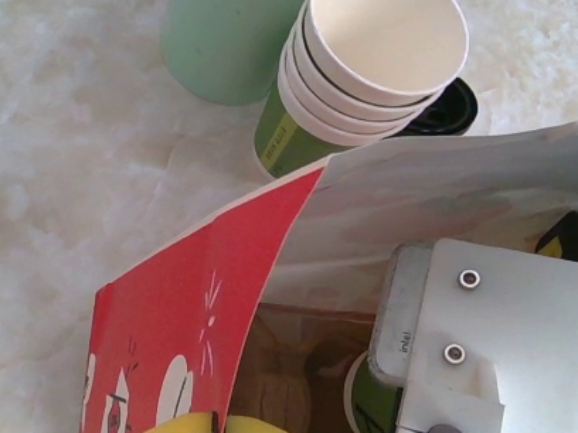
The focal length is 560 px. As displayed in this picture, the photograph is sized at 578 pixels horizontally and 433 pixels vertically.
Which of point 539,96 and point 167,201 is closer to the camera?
point 167,201

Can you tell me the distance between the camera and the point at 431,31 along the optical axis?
32.3cm

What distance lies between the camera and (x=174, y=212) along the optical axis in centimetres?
39.0

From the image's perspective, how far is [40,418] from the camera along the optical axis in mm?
316

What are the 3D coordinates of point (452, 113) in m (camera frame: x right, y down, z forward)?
(0.121, -0.077, 0.441)

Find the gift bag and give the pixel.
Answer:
[183,323]

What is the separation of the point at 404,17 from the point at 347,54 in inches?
1.69

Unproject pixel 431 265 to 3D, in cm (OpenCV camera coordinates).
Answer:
(3.7, 1.3, 15.3)

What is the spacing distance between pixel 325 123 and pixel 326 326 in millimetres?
118

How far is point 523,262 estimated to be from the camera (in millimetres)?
149

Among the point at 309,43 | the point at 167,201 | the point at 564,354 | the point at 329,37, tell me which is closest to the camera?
the point at 564,354

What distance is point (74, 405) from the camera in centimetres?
32.5

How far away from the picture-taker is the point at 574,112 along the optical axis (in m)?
0.548

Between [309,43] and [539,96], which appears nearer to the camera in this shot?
[309,43]

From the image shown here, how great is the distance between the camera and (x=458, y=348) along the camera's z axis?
144 millimetres

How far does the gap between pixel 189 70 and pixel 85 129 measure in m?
0.088

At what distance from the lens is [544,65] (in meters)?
0.557

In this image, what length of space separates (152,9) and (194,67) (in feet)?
0.265
